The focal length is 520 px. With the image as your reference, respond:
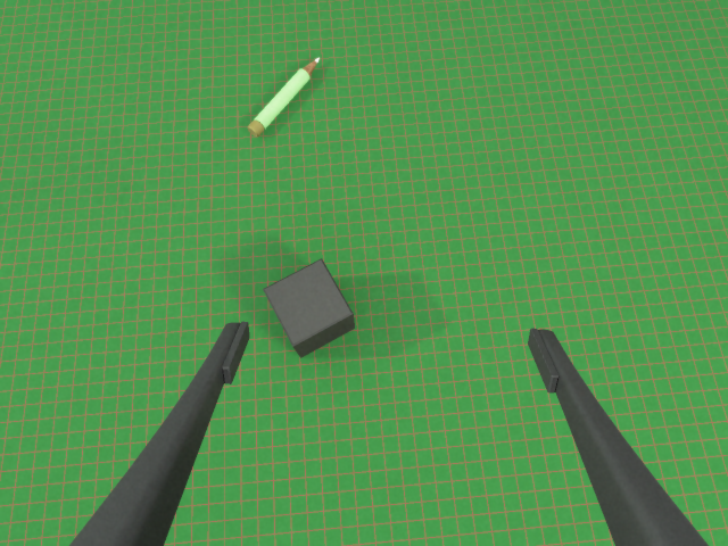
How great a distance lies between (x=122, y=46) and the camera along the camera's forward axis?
472mm

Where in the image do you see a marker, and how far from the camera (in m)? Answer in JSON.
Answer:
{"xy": [281, 99], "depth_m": 0.438}

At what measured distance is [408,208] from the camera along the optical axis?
416 millimetres

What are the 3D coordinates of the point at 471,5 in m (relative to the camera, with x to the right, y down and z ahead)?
(0.100, -0.249, 0.484)

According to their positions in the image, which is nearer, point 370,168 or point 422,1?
point 370,168

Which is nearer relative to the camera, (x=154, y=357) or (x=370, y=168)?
(x=154, y=357)

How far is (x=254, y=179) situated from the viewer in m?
0.426

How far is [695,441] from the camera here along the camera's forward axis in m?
0.356

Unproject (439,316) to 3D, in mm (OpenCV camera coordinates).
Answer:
(56, 33, 387)

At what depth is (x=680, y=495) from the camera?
34.5 centimetres

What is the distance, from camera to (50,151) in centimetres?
43.6

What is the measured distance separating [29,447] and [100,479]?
0.186 ft

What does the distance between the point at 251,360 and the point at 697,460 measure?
0.315 m

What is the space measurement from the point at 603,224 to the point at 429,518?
25.6 centimetres

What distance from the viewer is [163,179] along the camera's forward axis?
427 millimetres

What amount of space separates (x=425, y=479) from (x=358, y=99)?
1.015 feet

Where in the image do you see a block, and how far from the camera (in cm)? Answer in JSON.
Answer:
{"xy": [311, 307], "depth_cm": 34.3}

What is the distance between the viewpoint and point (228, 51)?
0.469m

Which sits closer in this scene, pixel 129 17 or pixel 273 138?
pixel 273 138
